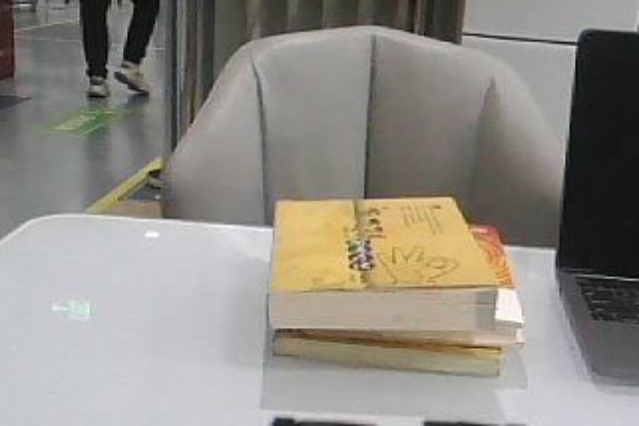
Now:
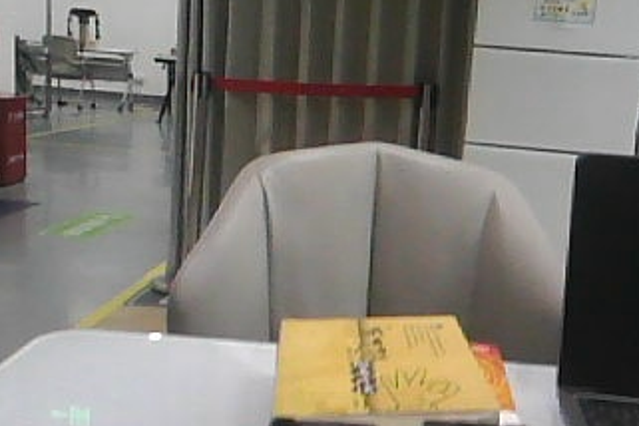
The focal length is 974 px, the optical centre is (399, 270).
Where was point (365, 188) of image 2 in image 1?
[360, 72]
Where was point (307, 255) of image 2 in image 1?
[302, 141]
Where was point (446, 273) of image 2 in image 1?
[444, 159]
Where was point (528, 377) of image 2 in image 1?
[527, 258]
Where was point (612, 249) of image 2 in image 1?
[614, 127]
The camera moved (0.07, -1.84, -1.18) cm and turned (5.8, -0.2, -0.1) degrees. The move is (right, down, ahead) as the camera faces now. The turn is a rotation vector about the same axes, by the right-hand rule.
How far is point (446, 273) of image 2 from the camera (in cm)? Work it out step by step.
Match in image 1: (444, 159)
Lens distortion: small
Corrected for the turn = (444, 159) rotated by (-5.8, 0.2, 0.1) degrees = (447, 258)
Shift in y = 258 − 273 = -15 px
Pixels from centre = 258 − 270 = -12 px
Depth = (focal length × move down − pixels from centre × move ahead) / shift = (974 × (-1.84) − (-12) × (-1.18)) / (-15) = (-1792.16 − 14.16) / (-15) = -1806.32 / (-15) = 120.4 cm
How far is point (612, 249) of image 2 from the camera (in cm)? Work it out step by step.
Match in image 1: (614, 127)
Lens distortion: small
Corrected for the turn = (614, 127) rotated by (-5.8, 0.2, 0.1) degrees = (616, 227)
Shift in y = 227 − 249 = -22 px
Pixels from centre = 227 − 270 = -43 px
Depth = (focal length × move down − pixels from centre × move ahead) / shift = (974 × (-1.84) − (-43) × (-1.18)) / (-22) = (-1792.16 − 50.74) / (-22) = -1842.9 / (-22) = 83.8 cm
